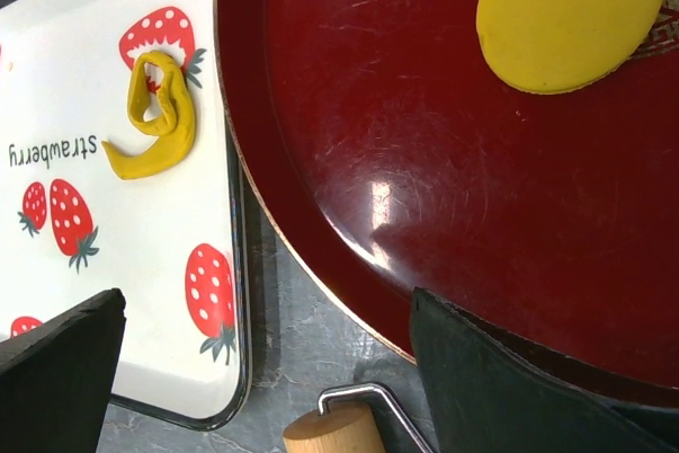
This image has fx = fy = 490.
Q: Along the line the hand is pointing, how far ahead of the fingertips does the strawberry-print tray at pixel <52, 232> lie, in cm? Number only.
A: 14.1
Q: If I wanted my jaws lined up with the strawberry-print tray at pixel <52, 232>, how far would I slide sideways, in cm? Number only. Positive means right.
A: -15.3
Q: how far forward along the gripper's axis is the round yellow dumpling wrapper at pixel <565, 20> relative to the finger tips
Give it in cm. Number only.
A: 7.0
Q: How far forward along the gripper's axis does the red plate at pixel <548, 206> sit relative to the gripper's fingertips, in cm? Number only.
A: 3.6
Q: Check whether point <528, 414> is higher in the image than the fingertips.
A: No.
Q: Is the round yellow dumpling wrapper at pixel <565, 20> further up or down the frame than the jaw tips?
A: Up.
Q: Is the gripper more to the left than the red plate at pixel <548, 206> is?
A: Yes.
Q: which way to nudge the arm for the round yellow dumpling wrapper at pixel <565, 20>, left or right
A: right
